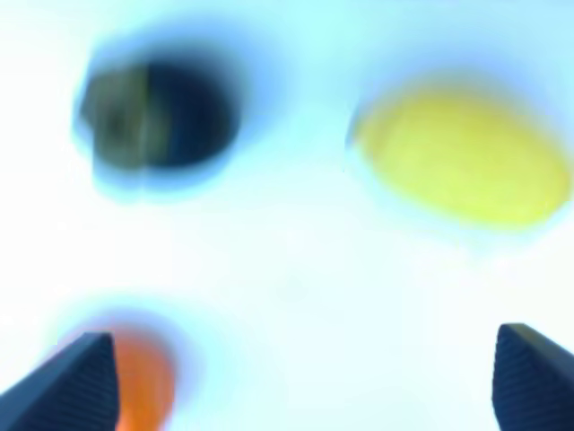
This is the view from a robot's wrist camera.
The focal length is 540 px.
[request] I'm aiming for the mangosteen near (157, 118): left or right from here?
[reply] Left for the mangosteen near (157, 118).
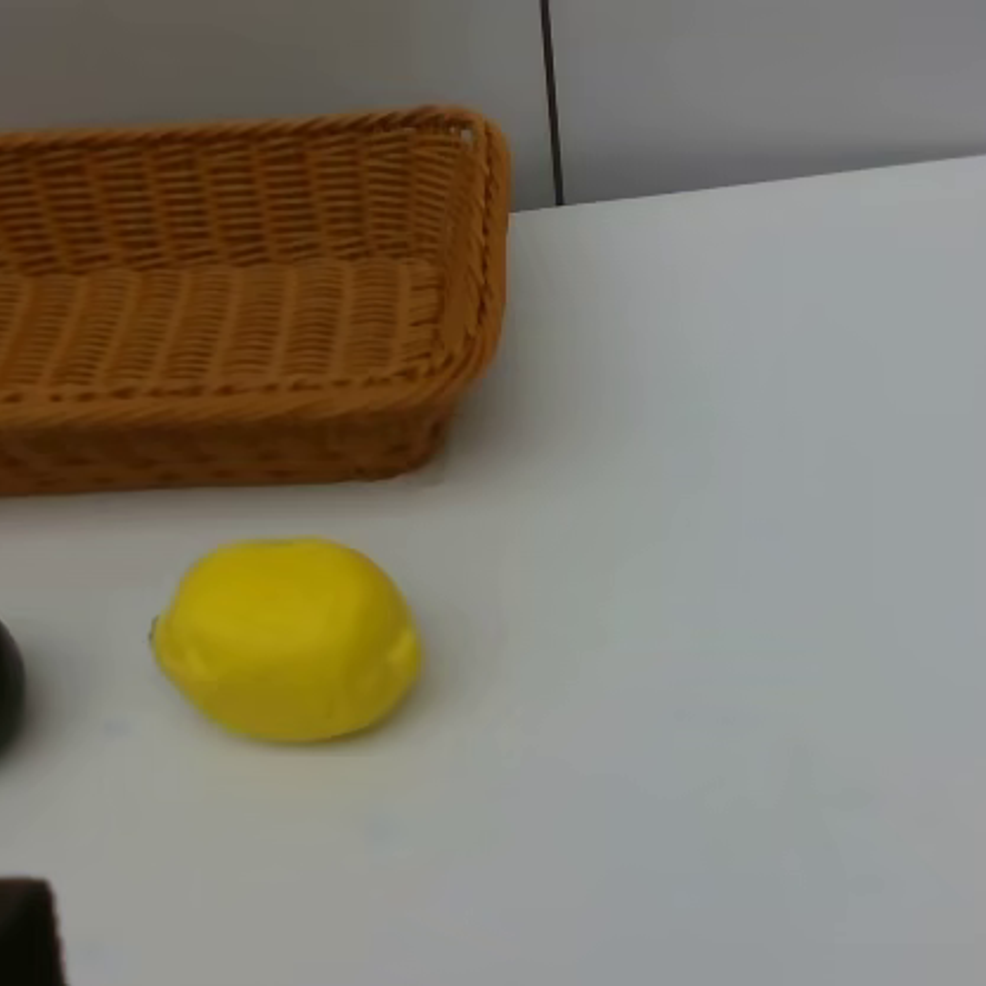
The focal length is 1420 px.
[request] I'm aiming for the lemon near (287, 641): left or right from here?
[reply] Left for the lemon near (287, 641).
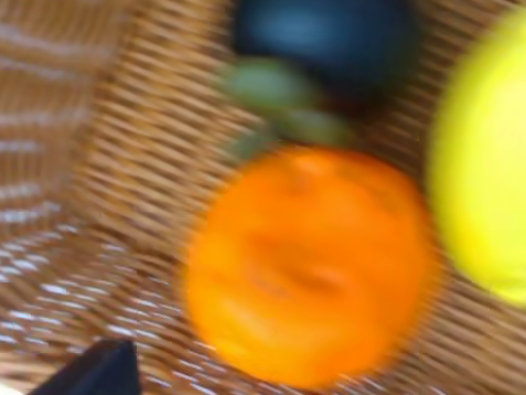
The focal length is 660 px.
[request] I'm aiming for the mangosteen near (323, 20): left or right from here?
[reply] Left for the mangosteen near (323, 20).
